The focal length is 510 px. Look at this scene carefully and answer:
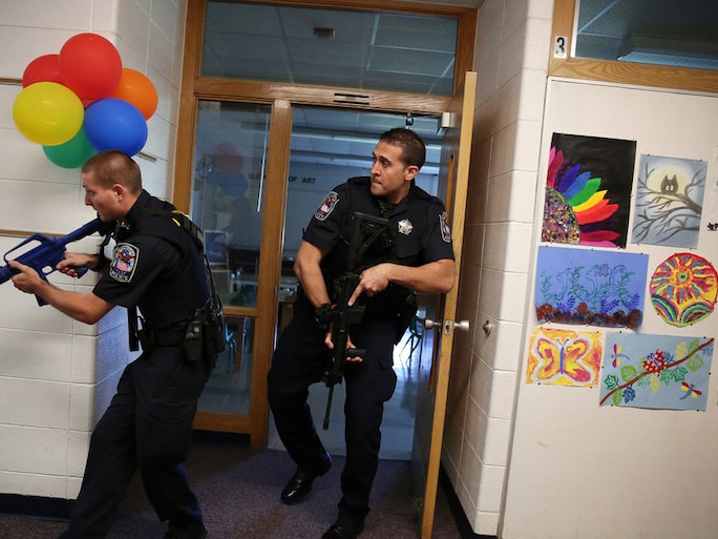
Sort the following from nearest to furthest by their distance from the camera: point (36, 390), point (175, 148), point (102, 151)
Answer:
point (102, 151), point (36, 390), point (175, 148)

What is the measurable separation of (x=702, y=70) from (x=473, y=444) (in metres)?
1.70

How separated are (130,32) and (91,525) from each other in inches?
71.6

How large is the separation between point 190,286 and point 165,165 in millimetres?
1107

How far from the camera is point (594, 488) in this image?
6.66ft

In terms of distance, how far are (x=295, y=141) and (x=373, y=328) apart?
23.1ft

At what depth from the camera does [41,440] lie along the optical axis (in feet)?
6.44

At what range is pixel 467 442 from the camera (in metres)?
2.30

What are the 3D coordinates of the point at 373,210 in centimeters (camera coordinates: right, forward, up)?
(6, 210, 24)

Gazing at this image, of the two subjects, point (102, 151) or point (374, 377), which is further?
point (374, 377)

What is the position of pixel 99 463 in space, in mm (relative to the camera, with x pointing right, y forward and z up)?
(-878, 1695, -656)

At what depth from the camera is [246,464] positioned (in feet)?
8.68

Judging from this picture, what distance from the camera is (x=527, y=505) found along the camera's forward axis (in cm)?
203

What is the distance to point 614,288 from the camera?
1.99 metres

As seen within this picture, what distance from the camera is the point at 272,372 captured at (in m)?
2.22

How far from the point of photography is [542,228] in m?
1.98

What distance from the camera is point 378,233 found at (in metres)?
1.97

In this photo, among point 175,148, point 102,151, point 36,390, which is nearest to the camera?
point 102,151

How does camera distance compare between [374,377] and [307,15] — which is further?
[307,15]

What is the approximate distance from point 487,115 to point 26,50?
1.94 m

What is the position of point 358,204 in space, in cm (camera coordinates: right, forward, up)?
(0, 211, 27)

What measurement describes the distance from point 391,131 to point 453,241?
20.0 inches
